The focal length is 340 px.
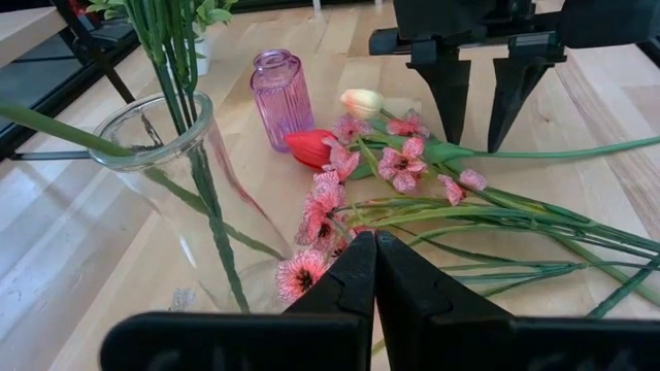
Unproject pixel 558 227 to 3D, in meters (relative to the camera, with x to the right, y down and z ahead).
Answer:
(0.152, 0.026, 0.224)

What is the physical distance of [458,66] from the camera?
0.28 metres

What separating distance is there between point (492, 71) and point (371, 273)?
381mm

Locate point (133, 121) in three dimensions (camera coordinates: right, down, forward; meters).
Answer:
(-0.082, -0.028, 0.136)

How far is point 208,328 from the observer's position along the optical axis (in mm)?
35

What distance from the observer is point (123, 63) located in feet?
1.77

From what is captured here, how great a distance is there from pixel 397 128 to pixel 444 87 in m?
0.05

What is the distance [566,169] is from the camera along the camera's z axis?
0.27 metres

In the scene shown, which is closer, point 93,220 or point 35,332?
point 35,332

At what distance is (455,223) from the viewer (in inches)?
9.52

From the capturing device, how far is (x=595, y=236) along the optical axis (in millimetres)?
216

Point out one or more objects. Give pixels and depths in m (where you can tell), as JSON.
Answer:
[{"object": "clear glass vase", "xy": [196, 196]}, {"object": "small purple bottle", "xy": [281, 98], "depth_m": 0.291}, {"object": "loose flowers", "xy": [414, 164], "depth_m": 0.254}]

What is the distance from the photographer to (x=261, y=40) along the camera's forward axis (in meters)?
0.53

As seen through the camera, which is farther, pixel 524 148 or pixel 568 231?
pixel 524 148

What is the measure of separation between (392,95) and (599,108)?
19.7 cm

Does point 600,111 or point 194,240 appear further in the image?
point 600,111

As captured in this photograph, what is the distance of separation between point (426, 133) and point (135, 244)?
0.26 m

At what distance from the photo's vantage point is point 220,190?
0.14 meters
